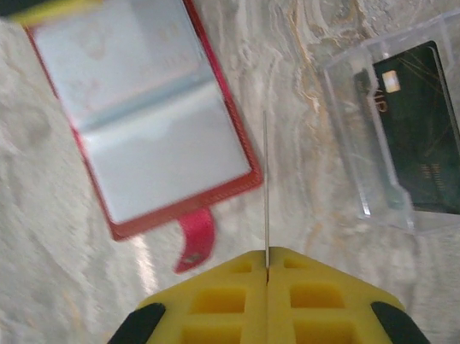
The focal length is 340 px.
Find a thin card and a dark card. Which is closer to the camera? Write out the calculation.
Thin card: pixel (265, 182), depth ≈ 21.3 cm
Dark card: pixel (421, 135), depth ≈ 16.9 cm
Comparison: 16.9 < 21.3
Answer: dark card
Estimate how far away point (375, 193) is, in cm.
21.4
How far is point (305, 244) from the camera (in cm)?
21.7
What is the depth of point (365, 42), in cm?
20.9
